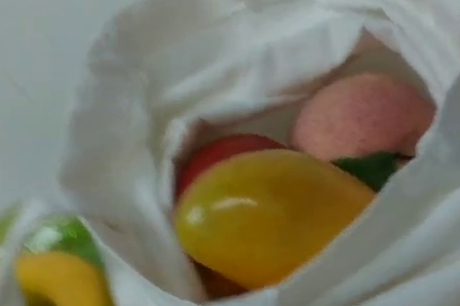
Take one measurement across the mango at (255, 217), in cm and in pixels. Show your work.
Physical size ~ 6.7 cm
Edge pixels: (203, 266), (317, 160)
Size in pixels = sqrt((317 - 203)**2 + (266 - 160)**2) = 156 px
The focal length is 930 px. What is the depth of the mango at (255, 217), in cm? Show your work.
Distance from the camera = focal length * physical size / size in pixels = 930 * 6.7 / 156 = 39.9 cm
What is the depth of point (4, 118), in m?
0.636
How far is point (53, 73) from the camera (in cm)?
61.4
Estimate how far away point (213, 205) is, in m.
0.388
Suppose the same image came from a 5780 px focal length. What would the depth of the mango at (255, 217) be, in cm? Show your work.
Distance from the camera = focal length * physical size / size in pixels = 5780 * 6.7 / 156 = 248.2 cm
